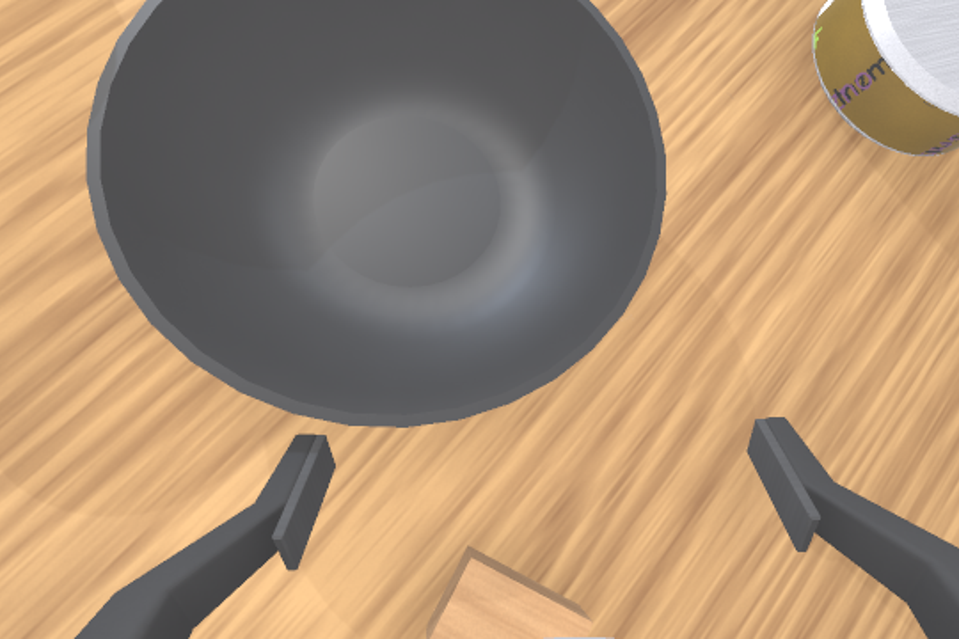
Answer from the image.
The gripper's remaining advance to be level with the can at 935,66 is 0.10 metres.
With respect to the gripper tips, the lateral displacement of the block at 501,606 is 0.01 metres left.
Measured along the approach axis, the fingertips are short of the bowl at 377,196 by 0.07 metres.
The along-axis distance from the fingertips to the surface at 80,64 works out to 0.09 metres.
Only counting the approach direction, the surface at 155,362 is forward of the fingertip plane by 0.03 metres.
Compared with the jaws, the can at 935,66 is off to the right.
